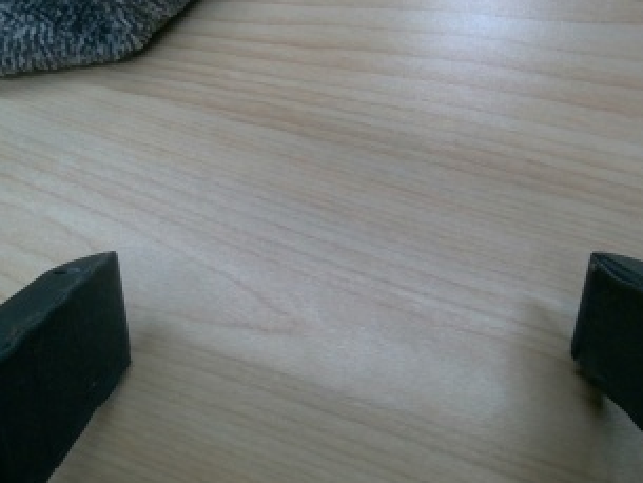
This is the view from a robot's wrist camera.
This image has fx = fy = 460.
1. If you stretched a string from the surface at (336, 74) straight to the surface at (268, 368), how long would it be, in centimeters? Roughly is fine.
Somewhere around 8 cm.
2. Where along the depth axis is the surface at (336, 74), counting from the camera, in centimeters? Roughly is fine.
About 13 cm from the camera.
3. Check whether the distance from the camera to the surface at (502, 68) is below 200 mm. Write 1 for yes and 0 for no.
1
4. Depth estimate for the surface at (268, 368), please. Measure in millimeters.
The surface at (268, 368) sits about 94 mm away.
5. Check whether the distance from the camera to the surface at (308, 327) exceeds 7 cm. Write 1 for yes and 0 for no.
1
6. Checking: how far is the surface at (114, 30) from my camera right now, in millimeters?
The depth is 129 mm.
